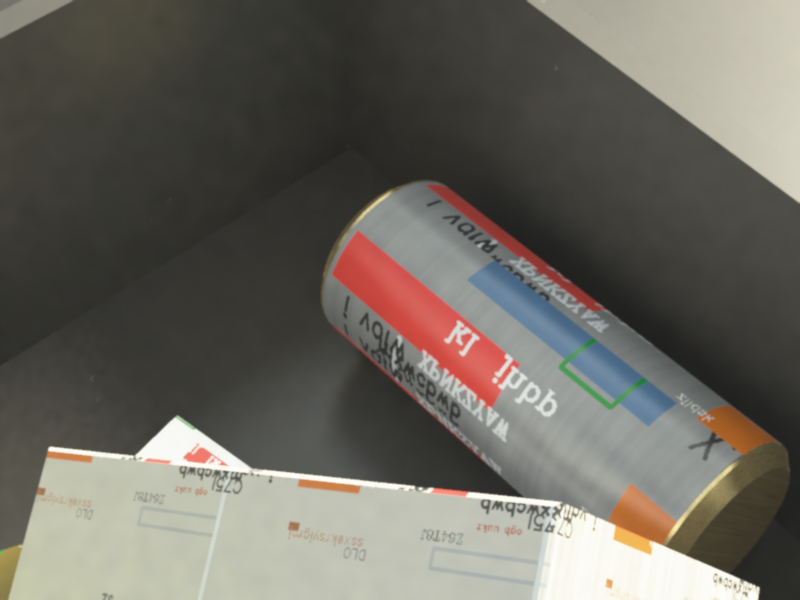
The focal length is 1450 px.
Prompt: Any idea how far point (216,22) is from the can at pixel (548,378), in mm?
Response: 142

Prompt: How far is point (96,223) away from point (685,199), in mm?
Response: 177

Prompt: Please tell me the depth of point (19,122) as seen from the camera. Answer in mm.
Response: 386

